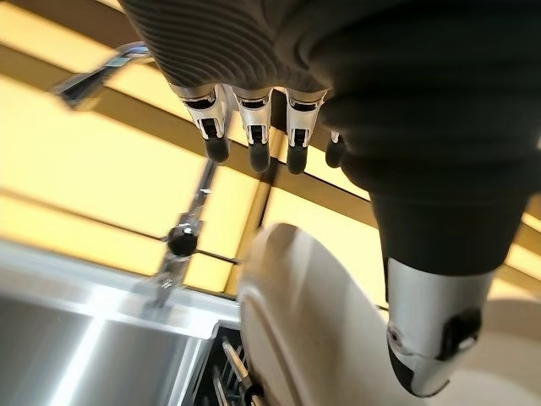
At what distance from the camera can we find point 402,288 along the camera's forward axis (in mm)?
75

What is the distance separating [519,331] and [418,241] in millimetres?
115

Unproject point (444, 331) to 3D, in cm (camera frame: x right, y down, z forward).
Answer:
(4.7, 3.2, 7.4)

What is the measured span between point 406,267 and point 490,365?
0.337ft

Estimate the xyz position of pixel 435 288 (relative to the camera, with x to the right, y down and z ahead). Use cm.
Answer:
(4.1, 1.8, 6.9)

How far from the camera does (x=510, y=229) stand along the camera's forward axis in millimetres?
59

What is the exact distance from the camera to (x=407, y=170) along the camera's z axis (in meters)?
0.056

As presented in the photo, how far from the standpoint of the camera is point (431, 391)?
87mm

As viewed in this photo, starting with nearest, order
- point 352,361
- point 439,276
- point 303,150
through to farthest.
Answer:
point 439,276 < point 352,361 < point 303,150

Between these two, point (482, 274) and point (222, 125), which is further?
point (222, 125)

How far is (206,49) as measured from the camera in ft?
0.243

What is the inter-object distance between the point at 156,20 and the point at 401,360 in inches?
4.76

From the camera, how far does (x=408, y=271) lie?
0.233 ft

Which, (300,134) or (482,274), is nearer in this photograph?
(482,274)

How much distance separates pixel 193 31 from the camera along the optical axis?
68mm

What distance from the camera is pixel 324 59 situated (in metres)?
0.054

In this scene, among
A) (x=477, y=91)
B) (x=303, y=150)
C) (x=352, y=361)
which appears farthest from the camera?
(x=303, y=150)

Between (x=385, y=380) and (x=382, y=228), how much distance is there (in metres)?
0.081

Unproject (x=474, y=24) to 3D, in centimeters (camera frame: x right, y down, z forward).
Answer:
(3.0, -2.9, 3.9)

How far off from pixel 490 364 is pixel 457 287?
9.6cm

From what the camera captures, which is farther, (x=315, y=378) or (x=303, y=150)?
(x=303, y=150)

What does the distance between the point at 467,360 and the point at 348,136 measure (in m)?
0.132

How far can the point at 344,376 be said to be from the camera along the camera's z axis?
11.9 centimetres
